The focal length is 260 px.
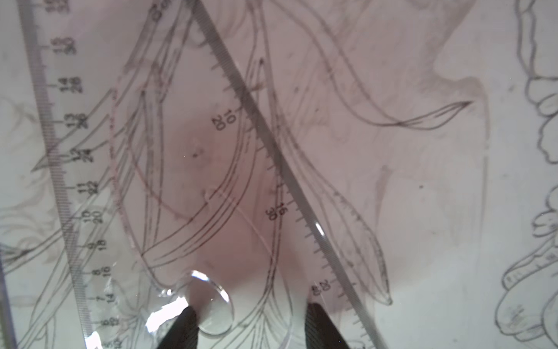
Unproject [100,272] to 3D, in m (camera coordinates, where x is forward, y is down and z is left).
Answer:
(0.088, 0.033, 0.065)

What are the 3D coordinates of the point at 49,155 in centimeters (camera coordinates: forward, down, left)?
(7.6, -0.6, 7.4)

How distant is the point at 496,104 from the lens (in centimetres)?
9.1

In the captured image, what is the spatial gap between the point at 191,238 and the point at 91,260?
3.7 centimetres

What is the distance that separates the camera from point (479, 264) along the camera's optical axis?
106mm

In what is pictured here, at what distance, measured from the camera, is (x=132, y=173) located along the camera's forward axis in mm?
81

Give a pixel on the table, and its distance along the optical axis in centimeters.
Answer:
[449, 226], 10.0 centimeters

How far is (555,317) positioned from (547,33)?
10.2cm

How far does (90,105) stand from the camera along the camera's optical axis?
0.074m

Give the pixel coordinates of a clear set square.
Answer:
(168, 186)

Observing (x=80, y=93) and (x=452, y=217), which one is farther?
(x=452, y=217)

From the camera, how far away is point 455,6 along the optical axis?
3.22 inches

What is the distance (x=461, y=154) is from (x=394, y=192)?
0.079ft

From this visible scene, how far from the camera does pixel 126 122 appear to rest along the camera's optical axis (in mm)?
77

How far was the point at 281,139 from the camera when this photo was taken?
8.5cm

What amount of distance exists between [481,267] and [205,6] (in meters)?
0.128

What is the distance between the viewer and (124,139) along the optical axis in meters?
0.078

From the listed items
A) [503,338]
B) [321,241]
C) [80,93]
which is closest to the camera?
[80,93]
